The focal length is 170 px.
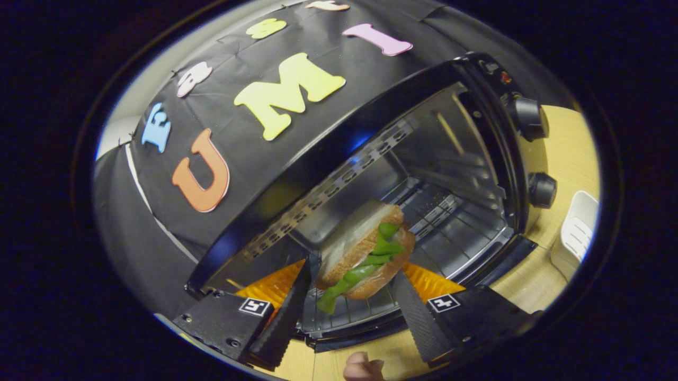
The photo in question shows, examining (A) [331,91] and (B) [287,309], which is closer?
(B) [287,309]

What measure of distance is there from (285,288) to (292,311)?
0.019m

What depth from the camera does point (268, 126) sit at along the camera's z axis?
0.498 m

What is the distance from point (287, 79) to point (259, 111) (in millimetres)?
171

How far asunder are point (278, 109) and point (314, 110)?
13.0 cm

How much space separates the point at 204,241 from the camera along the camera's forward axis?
448 millimetres

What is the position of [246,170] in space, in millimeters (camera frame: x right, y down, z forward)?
(-327, -93, 514)

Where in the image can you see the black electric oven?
[476,137]

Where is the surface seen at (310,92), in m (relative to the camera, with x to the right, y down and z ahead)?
(-0.109, -0.388, 0.476)

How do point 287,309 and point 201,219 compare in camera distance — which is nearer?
point 287,309

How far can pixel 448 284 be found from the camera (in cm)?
7.6

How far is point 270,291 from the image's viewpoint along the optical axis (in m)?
0.081

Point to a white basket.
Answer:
[577,233]

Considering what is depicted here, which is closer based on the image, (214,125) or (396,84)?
(396,84)

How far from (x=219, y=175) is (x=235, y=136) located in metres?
0.174

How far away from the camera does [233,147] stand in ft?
1.633

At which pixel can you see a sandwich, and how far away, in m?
(360,248), 0.104 m

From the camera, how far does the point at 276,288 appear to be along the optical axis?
86 mm

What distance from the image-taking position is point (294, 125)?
50.5 cm

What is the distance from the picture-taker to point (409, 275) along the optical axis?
104 millimetres
